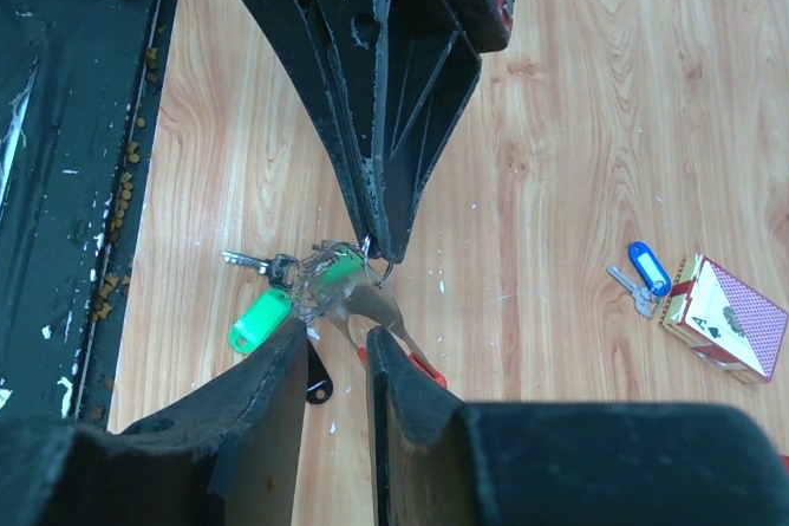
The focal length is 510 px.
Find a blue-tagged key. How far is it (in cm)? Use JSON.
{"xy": [646, 264], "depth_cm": 40.7}
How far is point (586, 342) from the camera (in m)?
0.385
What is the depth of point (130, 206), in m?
0.340
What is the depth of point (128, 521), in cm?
4.7
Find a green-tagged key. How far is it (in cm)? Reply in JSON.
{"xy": [265, 317], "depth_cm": 32.7}
